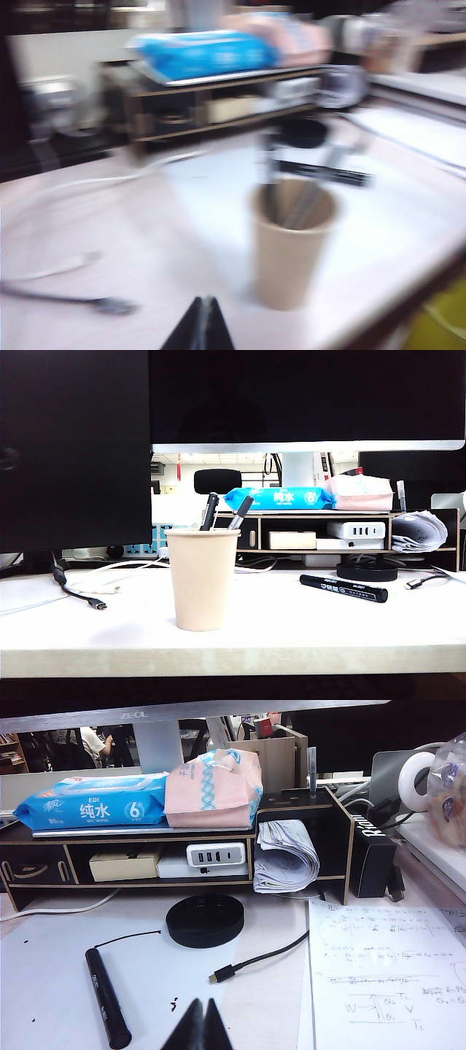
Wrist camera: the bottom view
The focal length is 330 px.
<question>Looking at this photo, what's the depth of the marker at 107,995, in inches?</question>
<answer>Roughly 12.4 in from the viewpoint.</answer>
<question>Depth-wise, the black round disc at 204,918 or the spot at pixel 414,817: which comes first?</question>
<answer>It looks like the black round disc at 204,918 is nearer.</answer>
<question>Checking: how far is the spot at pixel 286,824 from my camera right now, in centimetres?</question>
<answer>46.9 cm from the camera.</answer>
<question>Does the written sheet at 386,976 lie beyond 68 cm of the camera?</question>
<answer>nope</answer>
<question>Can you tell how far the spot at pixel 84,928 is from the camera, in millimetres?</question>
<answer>The camera is 439 mm from the spot at pixel 84,928.</answer>
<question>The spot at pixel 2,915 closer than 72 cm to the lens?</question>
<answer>yep</answer>
